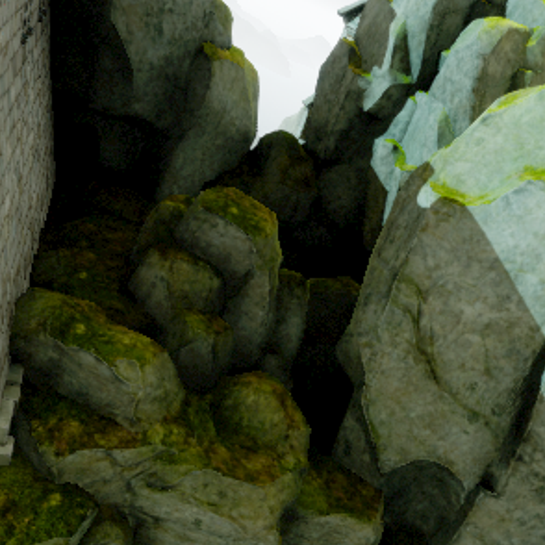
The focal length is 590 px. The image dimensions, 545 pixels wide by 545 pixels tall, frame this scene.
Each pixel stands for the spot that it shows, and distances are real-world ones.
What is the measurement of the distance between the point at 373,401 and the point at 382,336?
136 centimetres

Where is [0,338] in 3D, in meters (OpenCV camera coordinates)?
(-4.54, 1.18, 10.12)

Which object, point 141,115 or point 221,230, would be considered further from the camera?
point 141,115

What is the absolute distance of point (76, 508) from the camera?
9.30 m

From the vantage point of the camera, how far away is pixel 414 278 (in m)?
12.0

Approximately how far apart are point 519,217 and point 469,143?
213 centimetres

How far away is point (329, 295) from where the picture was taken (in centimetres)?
1716

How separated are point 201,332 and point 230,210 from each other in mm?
2997

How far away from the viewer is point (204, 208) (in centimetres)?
1360

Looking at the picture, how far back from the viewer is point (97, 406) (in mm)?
10772

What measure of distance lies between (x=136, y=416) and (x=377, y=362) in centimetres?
495

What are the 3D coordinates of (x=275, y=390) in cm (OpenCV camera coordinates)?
(7, 264, 1279)

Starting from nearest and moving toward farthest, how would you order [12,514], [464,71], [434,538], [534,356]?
1. [12,514]
2. [534,356]
3. [434,538]
4. [464,71]

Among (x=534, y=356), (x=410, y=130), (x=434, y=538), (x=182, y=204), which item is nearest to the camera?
(x=534, y=356)

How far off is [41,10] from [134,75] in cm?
260

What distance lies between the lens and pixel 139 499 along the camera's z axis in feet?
34.1

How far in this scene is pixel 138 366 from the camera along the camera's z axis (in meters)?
10.7

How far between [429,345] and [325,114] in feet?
36.8

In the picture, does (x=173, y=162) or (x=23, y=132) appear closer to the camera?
(x=23, y=132)

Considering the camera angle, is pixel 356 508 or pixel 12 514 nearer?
pixel 12 514

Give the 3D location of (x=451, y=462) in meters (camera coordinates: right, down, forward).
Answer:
(3.68, 3.91, 11.50)

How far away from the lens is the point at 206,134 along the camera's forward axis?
19.5m

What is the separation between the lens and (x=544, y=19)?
727 inches
